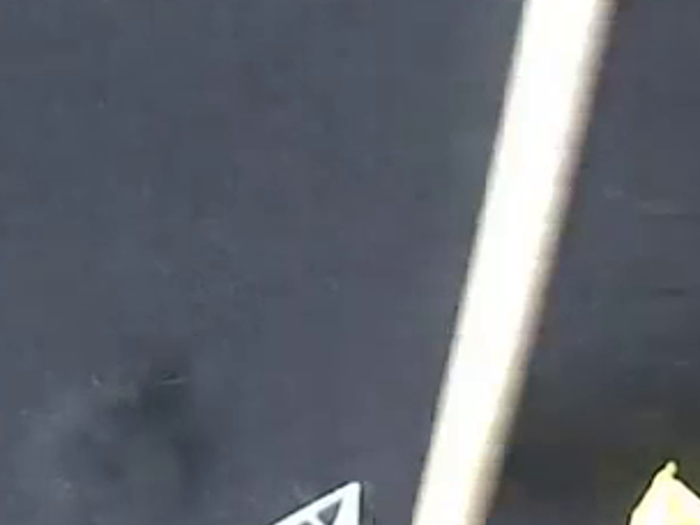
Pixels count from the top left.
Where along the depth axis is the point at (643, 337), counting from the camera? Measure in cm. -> ~14 centimetres
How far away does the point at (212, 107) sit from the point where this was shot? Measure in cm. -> ~16 centimetres
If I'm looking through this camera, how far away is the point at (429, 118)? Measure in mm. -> ~147 millimetres
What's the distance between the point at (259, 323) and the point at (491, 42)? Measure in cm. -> ~5 centimetres
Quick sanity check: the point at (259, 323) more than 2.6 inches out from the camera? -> yes
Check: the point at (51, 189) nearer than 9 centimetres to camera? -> no
